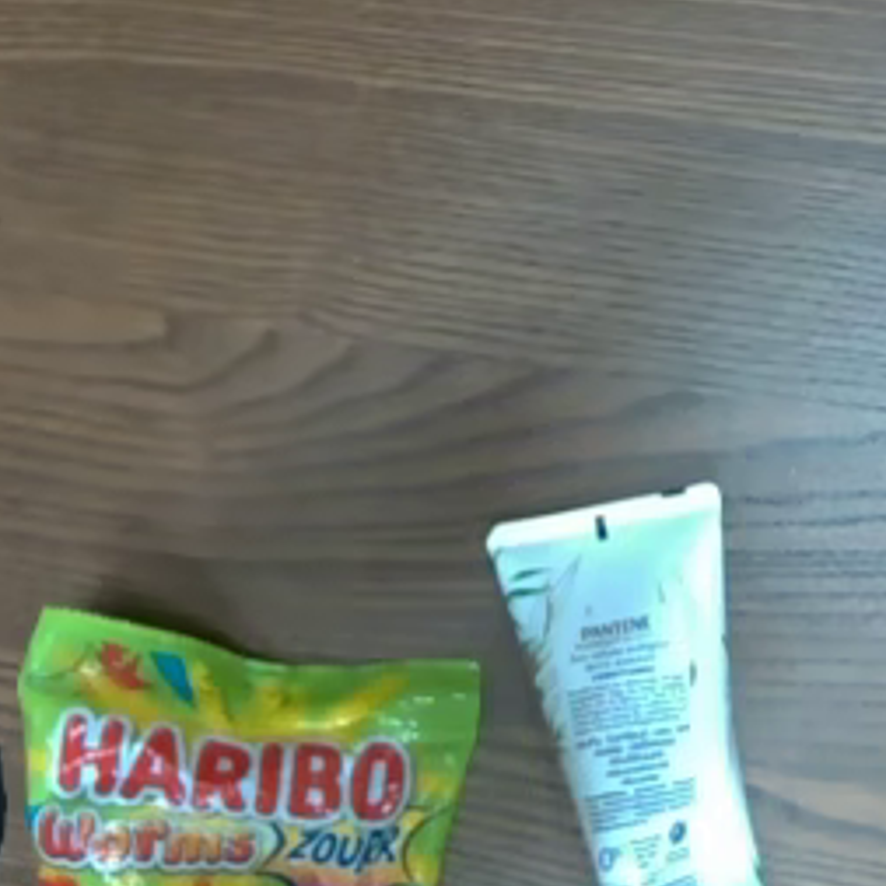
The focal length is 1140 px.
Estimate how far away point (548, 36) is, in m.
0.397
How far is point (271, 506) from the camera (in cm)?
38.9
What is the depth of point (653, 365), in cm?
38.5
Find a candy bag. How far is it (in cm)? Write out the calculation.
Pixel: (239, 782)
Endpoints: (29, 801), (457, 801)
Size in the image = 457 - 29 = 428 px
Real size ≈ 12.9 cm
Depth = focal length * real size / size in the image = 1140 * 12.9 / 428 = 34.4 cm
